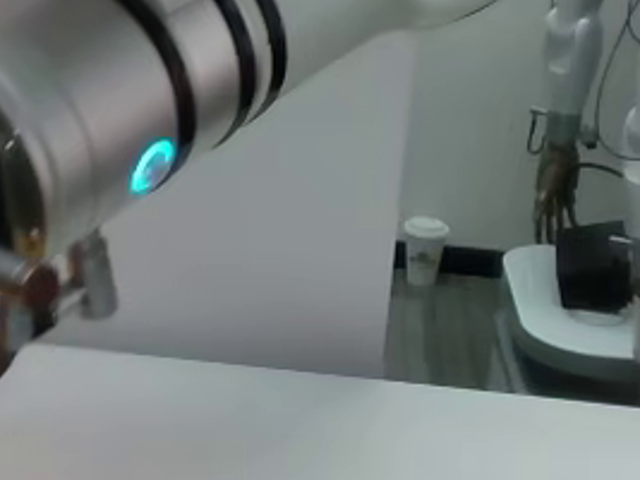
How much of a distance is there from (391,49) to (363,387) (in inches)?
6.70

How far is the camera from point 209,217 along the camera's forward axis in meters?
0.741

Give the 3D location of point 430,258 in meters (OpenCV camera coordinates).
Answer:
(0.208, 0.034, 2.772)

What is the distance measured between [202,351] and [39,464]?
142mm

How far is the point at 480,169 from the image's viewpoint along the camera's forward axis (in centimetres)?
265.4

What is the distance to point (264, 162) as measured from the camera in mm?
730

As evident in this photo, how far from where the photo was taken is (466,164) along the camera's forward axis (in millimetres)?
2652

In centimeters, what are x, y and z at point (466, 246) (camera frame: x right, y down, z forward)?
(27.1, 1.1, 271.9)

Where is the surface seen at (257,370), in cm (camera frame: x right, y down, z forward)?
(-3.2, 6.7, 74.5)

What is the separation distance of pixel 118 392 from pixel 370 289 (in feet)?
0.455

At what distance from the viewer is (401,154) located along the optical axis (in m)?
0.725

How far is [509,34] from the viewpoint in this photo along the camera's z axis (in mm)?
2549

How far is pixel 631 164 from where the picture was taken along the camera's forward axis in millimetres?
1813

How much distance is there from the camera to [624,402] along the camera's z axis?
1995 millimetres

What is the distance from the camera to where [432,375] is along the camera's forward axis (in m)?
2.407

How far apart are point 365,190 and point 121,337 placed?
15.1 centimetres
